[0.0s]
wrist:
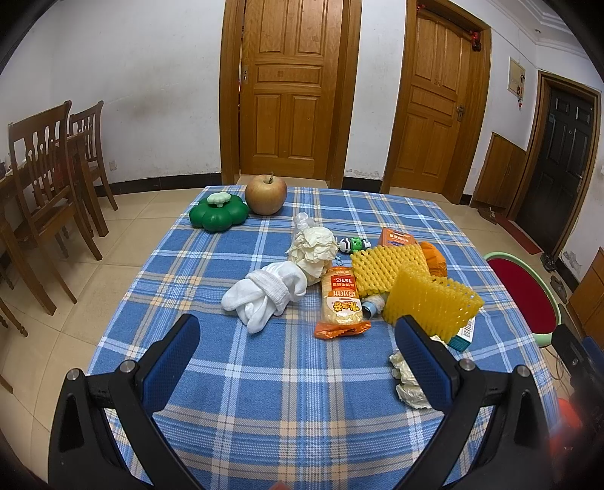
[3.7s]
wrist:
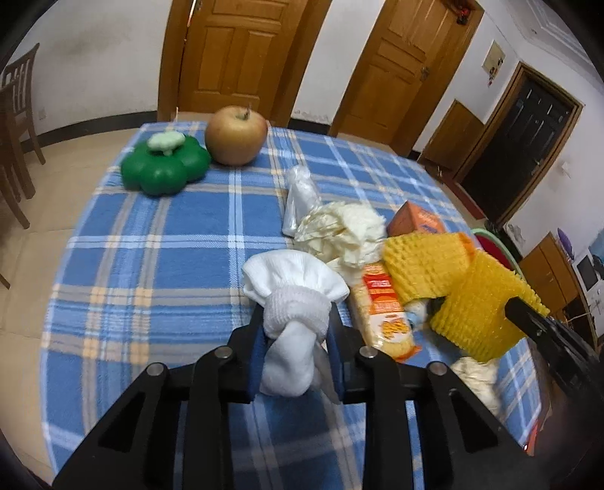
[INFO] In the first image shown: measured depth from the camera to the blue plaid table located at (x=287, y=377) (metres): 0.172
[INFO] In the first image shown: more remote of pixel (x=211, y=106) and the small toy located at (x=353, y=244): pixel (x=211, y=106)
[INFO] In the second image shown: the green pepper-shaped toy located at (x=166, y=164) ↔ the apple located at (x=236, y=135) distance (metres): 0.074
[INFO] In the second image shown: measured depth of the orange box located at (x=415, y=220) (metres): 0.196
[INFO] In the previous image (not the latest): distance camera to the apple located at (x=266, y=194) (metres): 0.351
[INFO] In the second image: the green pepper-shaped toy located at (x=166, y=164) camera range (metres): 0.177
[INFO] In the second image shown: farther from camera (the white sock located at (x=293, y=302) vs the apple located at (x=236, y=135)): apple
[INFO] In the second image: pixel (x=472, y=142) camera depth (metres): 2.003
